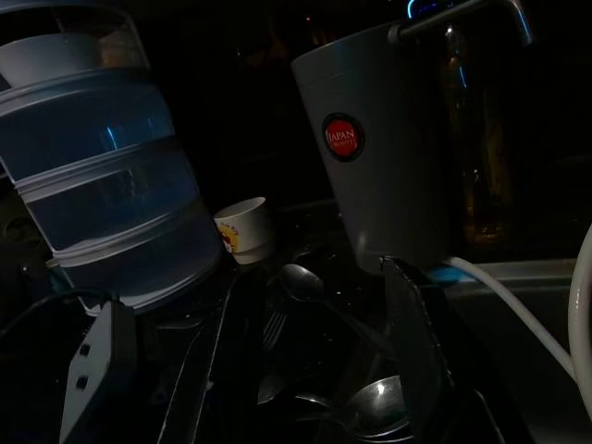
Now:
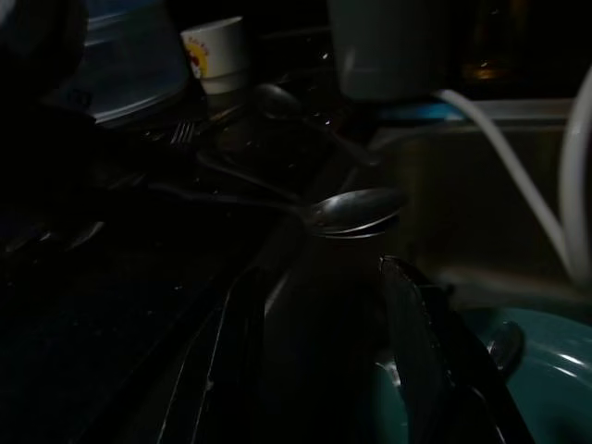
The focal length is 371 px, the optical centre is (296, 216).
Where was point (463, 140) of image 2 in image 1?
[479, 303]
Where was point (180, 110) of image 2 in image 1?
[216, 286]
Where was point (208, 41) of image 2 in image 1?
[237, 224]
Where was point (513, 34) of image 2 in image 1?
[501, 205]
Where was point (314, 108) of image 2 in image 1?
[336, 283]
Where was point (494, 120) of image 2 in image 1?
[502, 282]
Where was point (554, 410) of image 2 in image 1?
out of view
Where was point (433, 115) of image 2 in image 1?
[447, 277]
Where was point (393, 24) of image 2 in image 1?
[393, 215]
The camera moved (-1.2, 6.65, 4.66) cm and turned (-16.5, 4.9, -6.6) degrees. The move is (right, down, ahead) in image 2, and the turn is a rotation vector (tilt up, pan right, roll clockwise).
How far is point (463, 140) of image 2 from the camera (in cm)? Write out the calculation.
In image 1: (479, 303)
Lens distortion: small
Without the rotation = (479, 303) rotated by (16.5, -4.9, 6.6) degrees = (432, 211)
Disparity in y = 211 − 140 = 71 px
Pixels from centre = 211 − 216 = -5 px
Depth = (focal length × move down − pixels from centre × move ahead) ÷ disparity = (371 × 6.65 − (-5) × 4.66) ÷ 71 = (2467.15 − (-23.3)) ÷ 71 = 2490.45 ÷ 71 = 35.1 cm
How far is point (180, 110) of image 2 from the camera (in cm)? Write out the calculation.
In image 1: (216, 286)
Lens distortion: small
Without the rotation = (216, 286) rotated by (16.5, -4.9, 6.6) degrees = (181, 167)
Disparity in y = 167 − 110 = 57 px
Pixels from centre = 167 − 216 = -49 px
Depth = (focal length × move down − pixels from centre × move ahead) ÷ disparity = (371 × 6.65 − (-49) × 4.66) ÷ 57 = (2467.15 − (-228.34)) ÷ 57 = 2695.49 ÷ 57 = 47.3 cm
